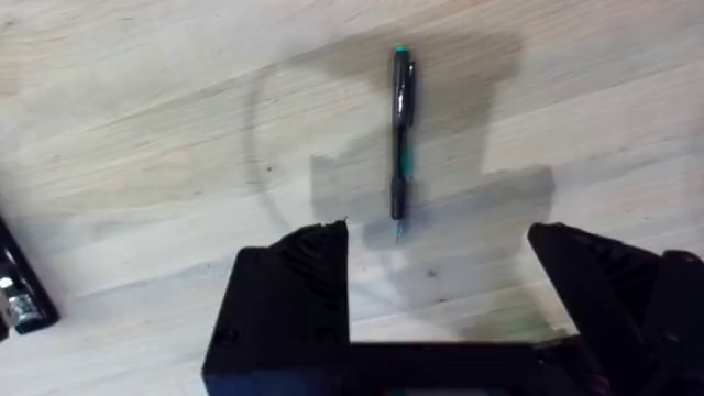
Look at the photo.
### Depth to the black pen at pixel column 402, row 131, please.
30.4 cm

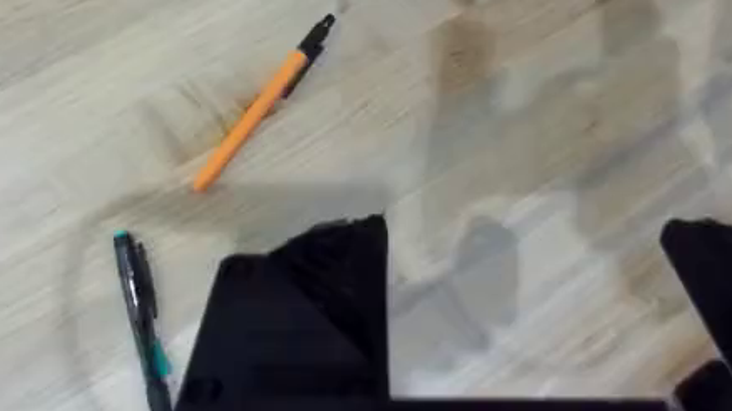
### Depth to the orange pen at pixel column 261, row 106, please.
39.3 cm

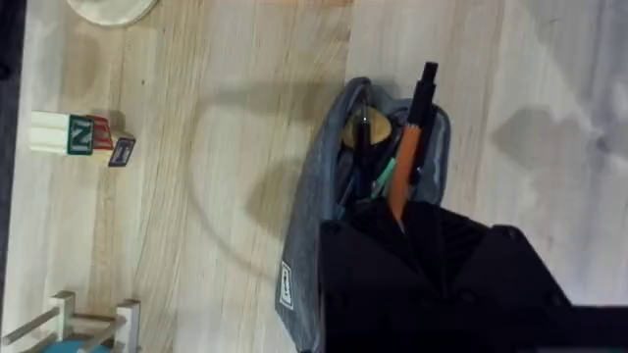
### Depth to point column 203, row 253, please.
35.2 cm

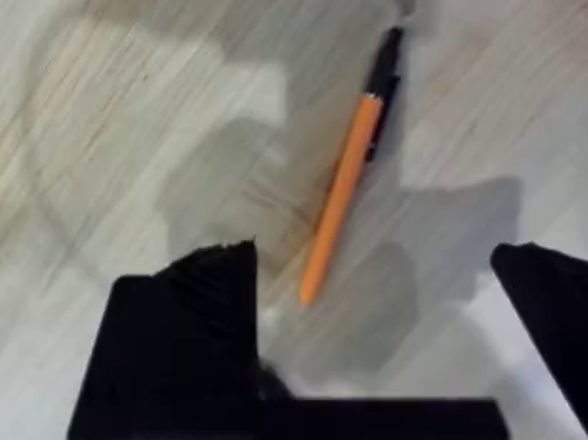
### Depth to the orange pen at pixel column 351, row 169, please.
26.2 cm

